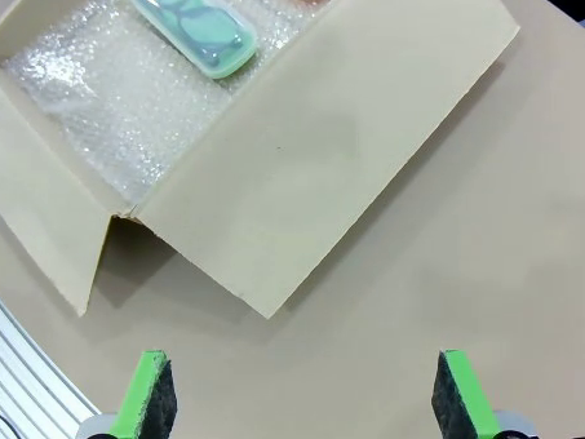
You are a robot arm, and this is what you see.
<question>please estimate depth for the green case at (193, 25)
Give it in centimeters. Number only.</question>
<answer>40.6</answer>
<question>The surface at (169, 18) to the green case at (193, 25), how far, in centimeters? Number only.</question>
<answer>2.7</answer>
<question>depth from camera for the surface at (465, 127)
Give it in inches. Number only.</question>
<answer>15.3</answer>
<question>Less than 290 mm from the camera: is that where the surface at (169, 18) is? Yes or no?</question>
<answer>no</answer>
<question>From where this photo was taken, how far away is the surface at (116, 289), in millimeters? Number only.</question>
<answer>401</answer>
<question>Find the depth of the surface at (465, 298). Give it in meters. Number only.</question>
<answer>0.365</answer>
